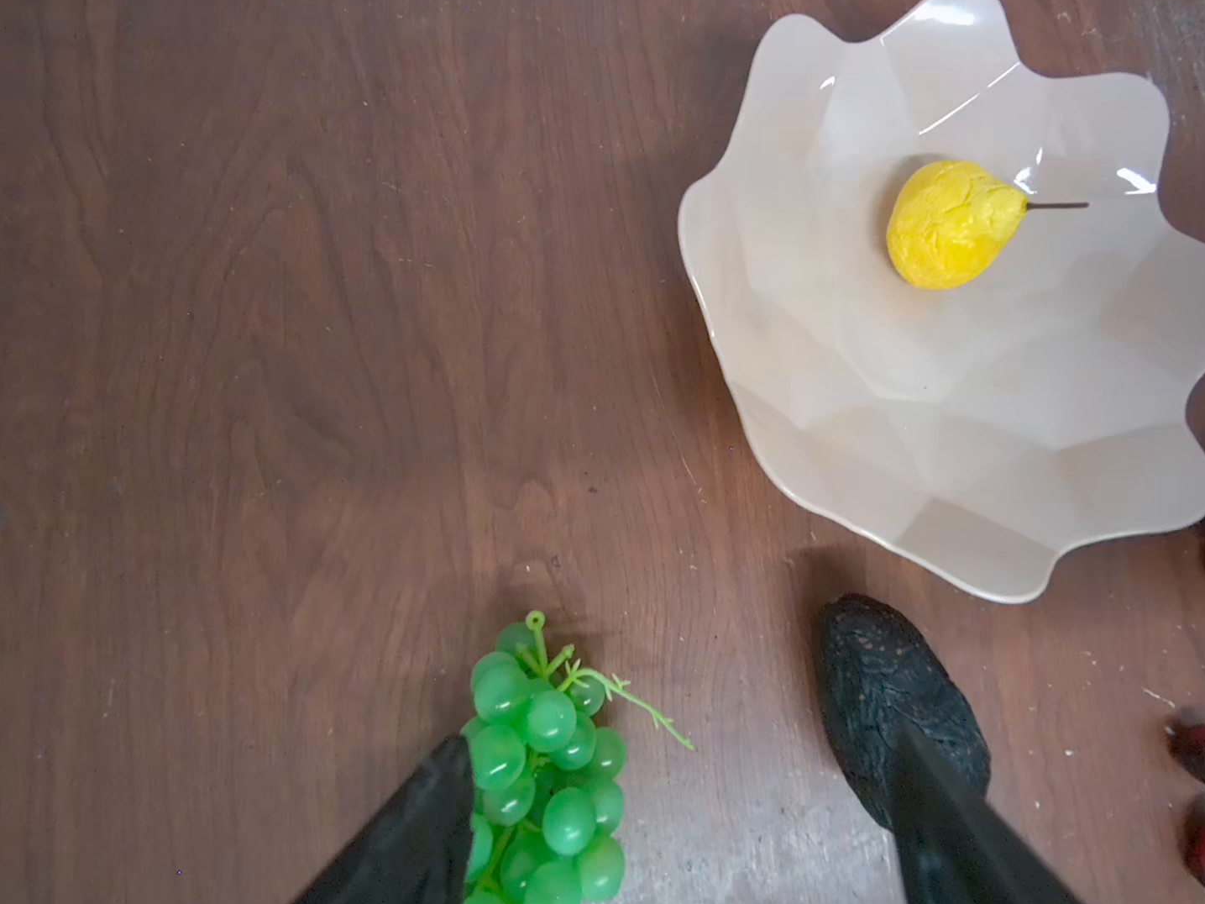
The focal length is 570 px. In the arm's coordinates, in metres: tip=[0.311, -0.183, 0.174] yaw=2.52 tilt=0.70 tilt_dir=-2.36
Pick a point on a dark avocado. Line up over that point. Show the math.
Dark avocado: at (877, 698)
Where the gripper would land: (628, 643)
Error right in the picture ≈ 0.092 m
Error up in the picture ≈ -0.015 m
Picture right, in the arm's axes = (cos(yaw), sin(yaw)) = (cos(2.52), sin(2.52)) = (-0.813, 0.582)
Picture up, in the arm's axes = (-sin(yaw), cos(yaw)) = (-0.582, -0.813)
Move = error right × picture right + error up × picture up = 0.092 × (-0.813, 0.582) + (-0.015) × (-0.582, -0.813) = (-0.066, 0.066) m
Goal = tip + move = (0.311, -0.183) + (-0.066, 0.066) = (0.245, -0.117) m
Distance to move = √((-0.066)² + 0.066²) = 0.093 m
Lined up to begin with (within 0.02 m)? 0.093 ≥ 0.02, so no
